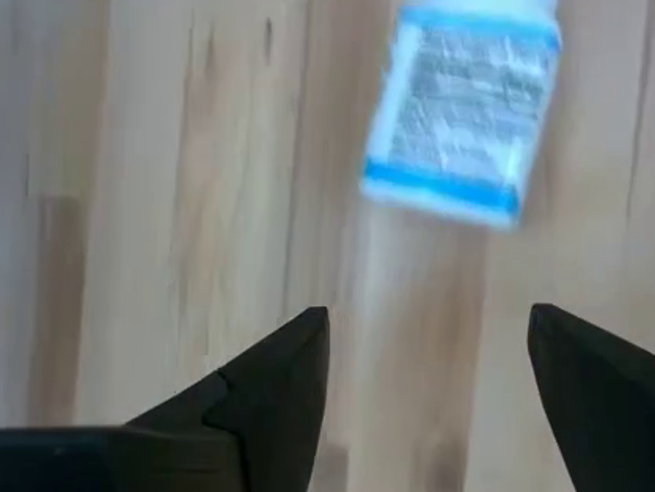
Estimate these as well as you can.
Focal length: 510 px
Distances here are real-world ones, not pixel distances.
**What is the distance between the spot at x=481, y=477 and the spot at x=424, y=404, measured point to point?**
32 mm.

**What's the distance from my viewpoint to the spot at x=583, y=464?**
80 mm.

**Depth-wise, which is further back, the spot at x=412, y=115 or the spot at x=424, y=404?**
The spot at x=424, y=404.

**Say the depth of the spot at x=481, y=477.**
176 mm.

**I wonder if the spot at x=537, y=403 is further away from the camera than the spot at x=16, y=338. Write 1 for yes and 0 for no.**
0

**The spot at x=376, y=356 closer than 100 mm to the lens? Write 1 for yes and 0 for no.**
0

**If you stretched a string from the spot at x=537, y=403 straight to the spot at x=376, y=356, how long would it be?**
59 mm.

**Estimate the distance that separates the spot at x=412, y=115 and the spot at x=16, y=338.**
221 mm.

